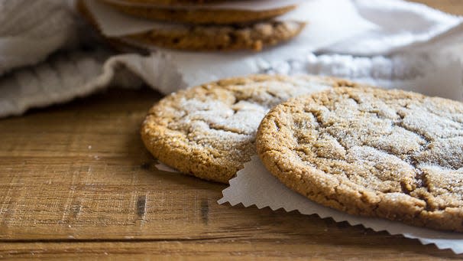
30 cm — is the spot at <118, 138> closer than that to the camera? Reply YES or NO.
NO
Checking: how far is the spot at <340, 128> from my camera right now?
37.0 cm
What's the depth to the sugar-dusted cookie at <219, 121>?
38.8 cm
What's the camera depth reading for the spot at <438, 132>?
37.0 cm
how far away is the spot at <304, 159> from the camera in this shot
35.5 cm
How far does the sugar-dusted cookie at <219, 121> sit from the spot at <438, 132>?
7.9 cm
